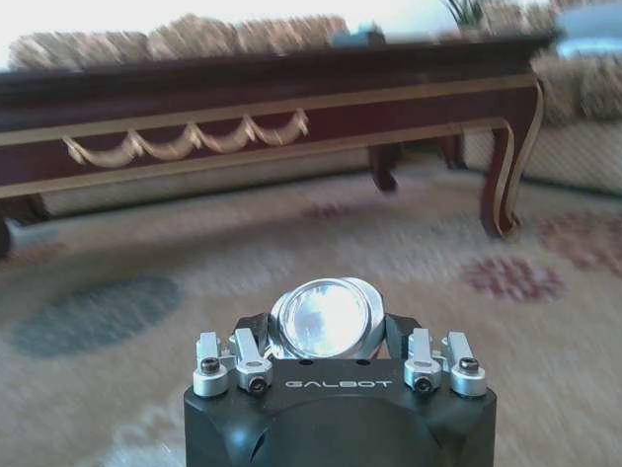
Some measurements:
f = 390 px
What depth does the camera see the spot at pixel (593, 92) at?
A. 1735 mm
B. 2575 mm
C. 1169 mm
-> C
The spot at pixel (523, 229) to the spot at pixel (347, 67), how far?
A. 1326 mm
B. 193 mm
C. 367 mm
D. 697 mm
-> D
Compare the depth of the spot at pixel (523, 229) and the spot at pixel (432, 158). Which is farther?
A. the spot at pixel (432, 158)
B. the spot at pixel (523, 229)
-> A
Tell me: the spot at pixel (329, 229) or the spot at pixel (107, 219), which is nearer the camera?
A. the spot at pixel (107, 219)
B. the spot at pixel (329, 229)
-> B
What is the depth value of the spot at pixel (347, 67)?
A. 539 mm
B. 1120 mm
C. 777 mm
D. 1614 mm
-> C
From where this photo was taken, how far away is the spot at pixel (251, 60)?
A. 417 mm
B. 710 mm
C. 1210 mm
-> B
